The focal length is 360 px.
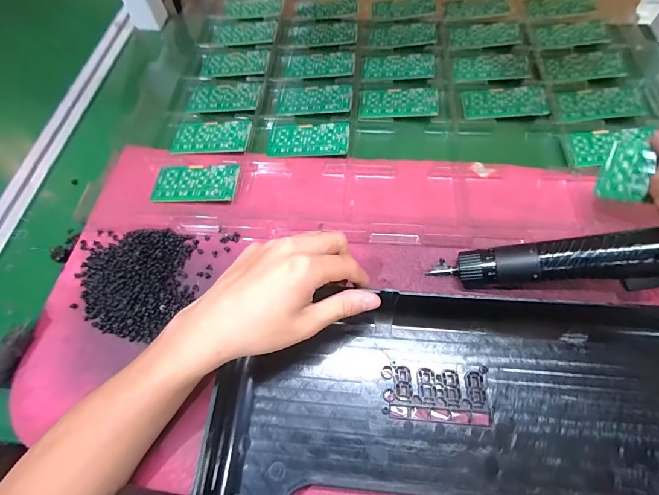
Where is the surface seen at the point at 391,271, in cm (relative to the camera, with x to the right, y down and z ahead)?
(5.9, 2.4, 34.2)

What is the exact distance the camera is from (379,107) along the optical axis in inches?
17.39

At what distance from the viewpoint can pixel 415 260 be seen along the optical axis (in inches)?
13.70

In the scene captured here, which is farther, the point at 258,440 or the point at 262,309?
the point at 258,440

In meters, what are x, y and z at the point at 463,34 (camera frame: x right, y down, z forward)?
(0.190, -0.302, 0.502)

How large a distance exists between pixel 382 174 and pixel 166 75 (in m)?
0.34

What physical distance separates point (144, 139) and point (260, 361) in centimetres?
33.0

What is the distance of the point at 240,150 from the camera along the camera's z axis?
0.41 m

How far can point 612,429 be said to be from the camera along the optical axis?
267 mm

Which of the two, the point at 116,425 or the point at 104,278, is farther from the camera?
the point at 104,278

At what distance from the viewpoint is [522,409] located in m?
0.28

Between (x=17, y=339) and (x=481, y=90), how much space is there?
0.56 metres

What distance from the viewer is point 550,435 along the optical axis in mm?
268

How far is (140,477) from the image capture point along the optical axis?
0.27 metres

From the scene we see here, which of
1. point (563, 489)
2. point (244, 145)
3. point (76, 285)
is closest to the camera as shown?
point (563, 489)

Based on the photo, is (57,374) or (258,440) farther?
(57,374)

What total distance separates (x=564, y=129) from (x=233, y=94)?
39.4cm

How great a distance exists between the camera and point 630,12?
0.87 meters

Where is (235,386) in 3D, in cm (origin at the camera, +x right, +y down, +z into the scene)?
(-7.5, 11.1, 28.4)

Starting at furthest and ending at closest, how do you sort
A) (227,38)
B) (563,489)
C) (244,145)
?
(227,38)
(244,145)
(563,489)

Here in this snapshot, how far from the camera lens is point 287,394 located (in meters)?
0.29

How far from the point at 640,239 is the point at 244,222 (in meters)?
0.34

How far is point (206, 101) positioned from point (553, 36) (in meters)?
0.48
